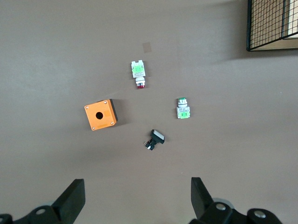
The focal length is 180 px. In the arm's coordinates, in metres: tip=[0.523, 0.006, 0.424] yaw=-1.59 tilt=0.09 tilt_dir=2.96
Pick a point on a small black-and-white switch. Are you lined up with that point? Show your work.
Small black-and-white switch: pixel (155, 139)
Going straight down, the gripper lands at: (149, 110)
Gap right in the picture ≈ 0.020 m
Gap up in the picture ≈ -0.089 m
Picture right, in the arm's axes = (cos(yaw), sin(yaw)) = (cos(-1.59), sin(-1.59)) = (-0.019, -1.000)
Picture up, in the arm's axes = (-sin(yaw), cos(yaw)) = (1.000, -0.019)
Move = gap right × picture right + gap up × picture up = 0.020 × (-0.019, -1.000) + (-0.089) × (1.000, -0.019) = (-0.089, -0.018) m
Target = tip + move = (0.523, 0.006) + (-0.089, -0.018) = (0.434, -0.012) m
Length of the move = √((-0.089)² + (-0.018)²) = 0.091 m
Lined up (within 0.02 m)? 0.091 ≥ 0.02, so no
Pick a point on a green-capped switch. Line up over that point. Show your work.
Green-capped switch: pixel (182, 108)
Going straight down, the gripper lands at: (149, 110)
Gap right in the picture ≈ 0.105 m
Gap up in the picture ≈ 0.007 m
Picture right, in the arm's axes = (cos(yaw), sin(yaw)) = (cos(-1.59), sin(-1.59)) = (-0.019, -1.000)
Picture up, in the arm's axes = (-sin(yaw), cos(yaw)) = (1.000, -0.019)
Move = gap right × picture right + gap up × picture up = 0.105 × (-0.019, -1.000) + 0.007 × (1.000, -0.019) = (0.005, -0.105) m
Target = tip + move = (0.523, 0.006) + (0.005, -0.105) = (0.528, -0.099) m
Length of the move = √(0.005² + (-0.105)²) = 0.105 m
Lined up already (within 0.02 m)? 0.105 ≥ 0.02, so no
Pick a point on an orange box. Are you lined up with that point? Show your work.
Orange box: pixel (100, 115)
Going straight down, the gripper lands at: (149, 110)
Gap right in the picture ≈ -0.145 m
Gap up in the picture ≈ -0.004 m
Picture right, in the arm's axes = (cos(yaw), sin(yaw)) = (cos(-1.59), sin(-1.59)) = (-0.019, -1.000)
Picture up, in the arm's axes = (-sin(yaw), cos(yaw)) = (1.000, -0.019)
Move = gap right × picture right + gap up × picture up = -0.145 × (-0.019, -1.000) + (-0.004) × (1.000, -0.019) = (-0.001, 0.145) m
Target = tip + move = (0.523, 0.006) + (-0.001, 0.145) = (0.522, 0.151) m
Length of the move = √((-0.001)² + 0.145²) = 0.145 m
Lined up (within 0.02 m)? 0.145 ≥ 0.02, so no
